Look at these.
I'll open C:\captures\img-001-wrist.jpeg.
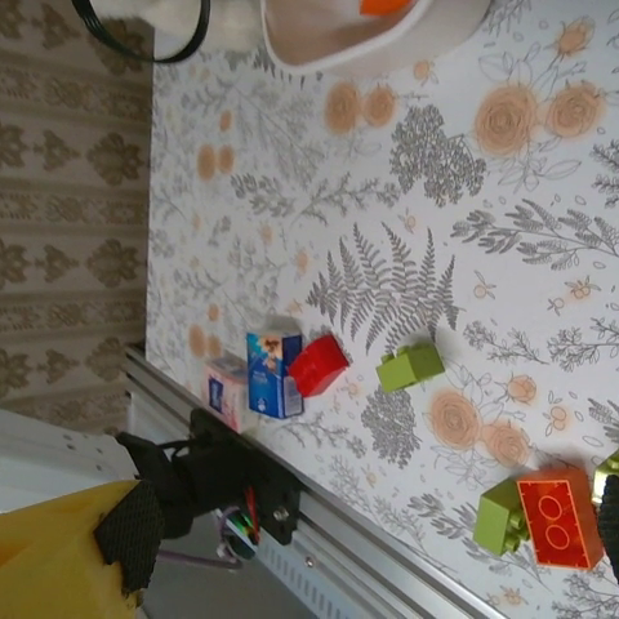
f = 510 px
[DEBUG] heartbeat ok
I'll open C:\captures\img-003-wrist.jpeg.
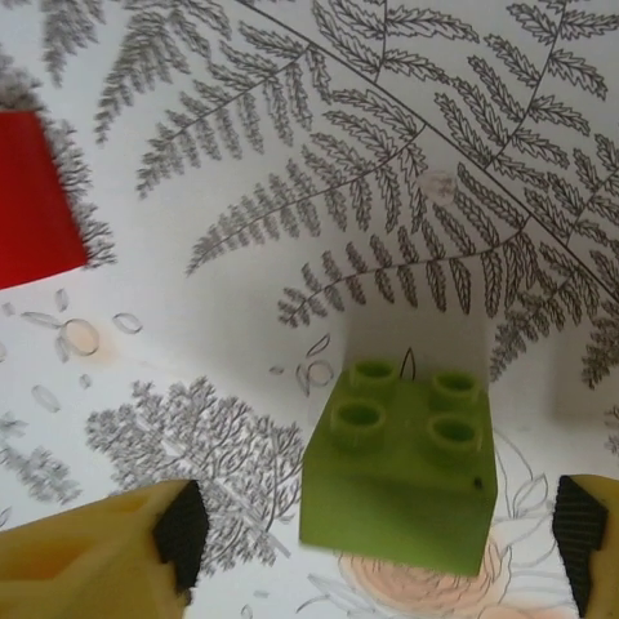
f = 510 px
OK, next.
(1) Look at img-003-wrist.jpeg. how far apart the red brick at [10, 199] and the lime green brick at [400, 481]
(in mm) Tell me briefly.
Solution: About 90 millimetres apart.
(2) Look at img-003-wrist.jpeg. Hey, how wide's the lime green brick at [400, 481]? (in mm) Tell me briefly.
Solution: The lime green brick at [400, 481]: about 31 millimetres.
